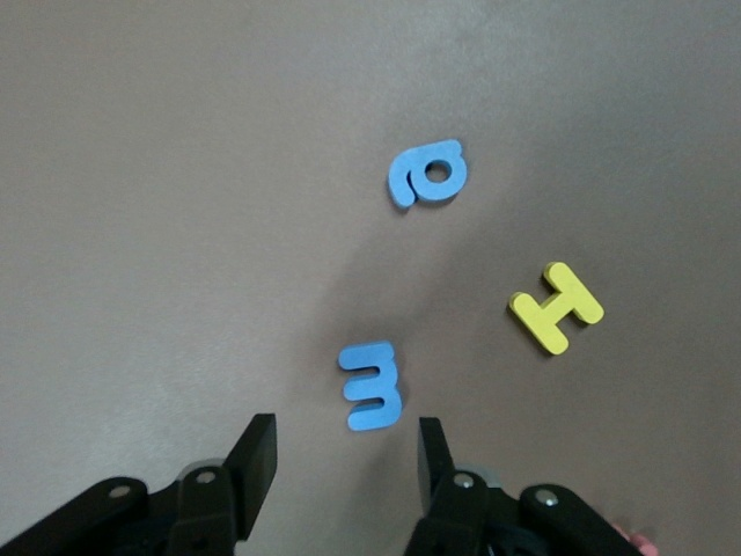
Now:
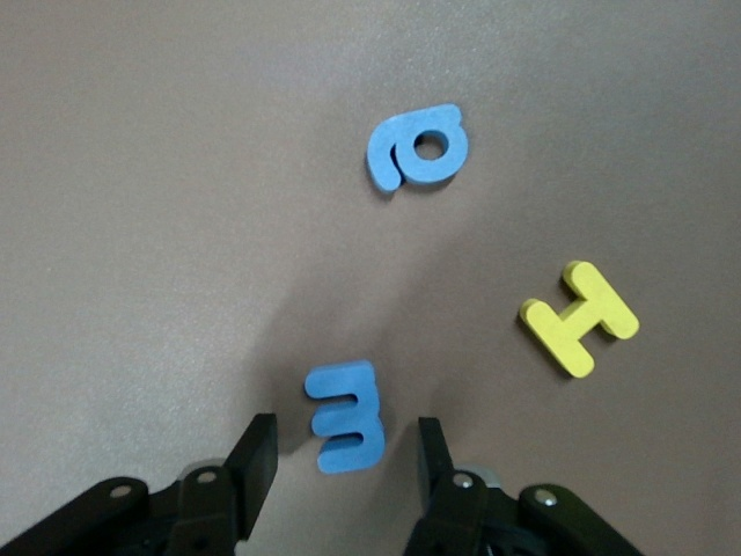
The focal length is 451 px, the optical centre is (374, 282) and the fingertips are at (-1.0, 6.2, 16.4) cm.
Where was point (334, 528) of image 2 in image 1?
[360, 479]
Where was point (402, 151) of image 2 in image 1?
[415, 175]
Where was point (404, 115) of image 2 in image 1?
[417, 148]
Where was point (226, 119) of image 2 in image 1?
[277, 151]
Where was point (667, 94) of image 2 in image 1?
[624, 131]
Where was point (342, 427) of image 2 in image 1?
[367, 393]
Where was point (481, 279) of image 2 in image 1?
[477, 276]
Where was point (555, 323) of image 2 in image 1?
[537, 311]
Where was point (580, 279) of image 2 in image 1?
[556, 276]
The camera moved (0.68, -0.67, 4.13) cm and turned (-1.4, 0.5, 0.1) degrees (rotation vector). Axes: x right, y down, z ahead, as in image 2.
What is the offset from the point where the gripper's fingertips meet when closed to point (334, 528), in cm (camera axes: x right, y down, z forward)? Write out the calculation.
Same point in image 1: (360, 479)
Lens distortion: small
With the camera's turn undone = (360, 479) rotated by (1.4, -0.5, -0.1) degrees = (357, 466)
Parallax in y = 466 - 528 = -62 px
Pixels from centre = 466 - 282 = 184 px
Depth = (focal length * move down - pixels from centre * move ahead) / parallax = (451 * (-0.67) - 184 * 4.13) / (-62) = (-302.17 - 759.92) / (-62) = -1062.09 / (-62) = 17.1 cm
Right of the camera = (x - centre x) * depth / focal length = (334 - 374) * 17.1 / 451 = -1.5 cm
Down from the camera = (y - centre y) * depth / focal length = (528 - 282) * 17.1 / 451 = 9.3 cm
Offset = (right, down, depth) - fingertips = (-1.5, 9.3, 17.1) - (-1.0, 6.2, 16.4) = (-0.5, 3.1, 0.7) cm
Between the fingers? no
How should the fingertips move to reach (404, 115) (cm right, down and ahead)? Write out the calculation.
Same point in image 1: (417, 148)
Lens distortion: small
With the camera's turn undone = (417, 148) rotated by (1.4, -0.5, -0.1) degrees = (413, 136)
Parallax in y = 136 - 115 = 21 px
Pixels from centre = 136 - 282 = -146 px
Depth = (focal length * move down - pixels from centre * move ahead) / parallax = (451 * (-0.67) - (-146) * 4.13) / 21 = (-302.17 - (-602.98)) / 21 = 300.81 / 21 = 14.3 cm
Right of the camera = (x - centre x) * depth / focal length = (404 - 374) * 14.3 / 451 = 1.0 cm
Down from the camera = (y - centre y) * depth / focal length = (115 - 282) * 14.3 / 451 = -5.3 cm
Offset = (right, down, depth) - fingertips = (1.0, -5.3, 14.3) - (-1.0, 6.2, 16.4) = (2.0, -11.5, -2.1) cm
Between the fingers? no
